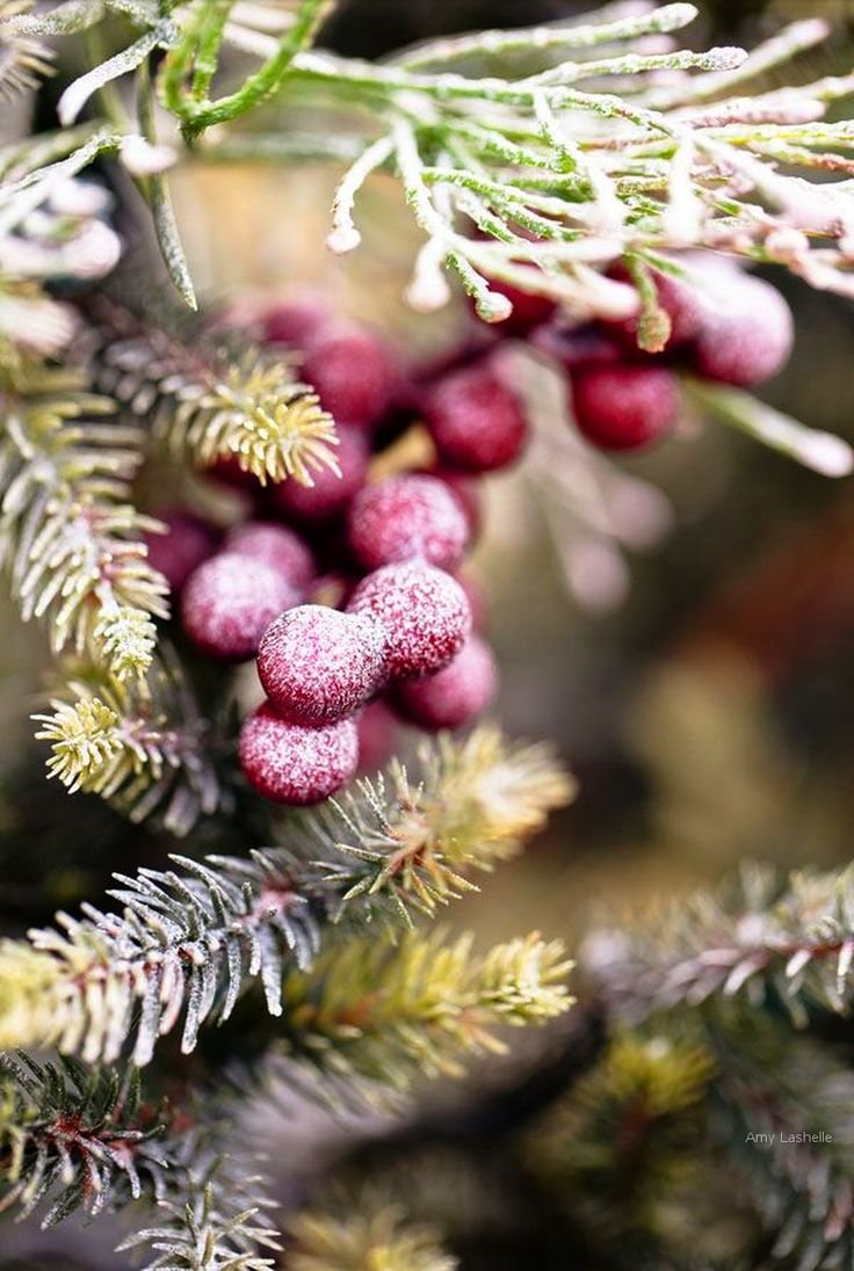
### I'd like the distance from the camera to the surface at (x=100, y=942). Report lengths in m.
0.123 metres

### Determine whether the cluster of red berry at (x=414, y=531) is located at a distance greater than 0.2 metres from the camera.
No

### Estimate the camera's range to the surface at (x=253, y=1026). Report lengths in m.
0.147 metres

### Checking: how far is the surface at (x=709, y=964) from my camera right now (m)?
0.154 metres

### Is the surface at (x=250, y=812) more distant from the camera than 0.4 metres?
No

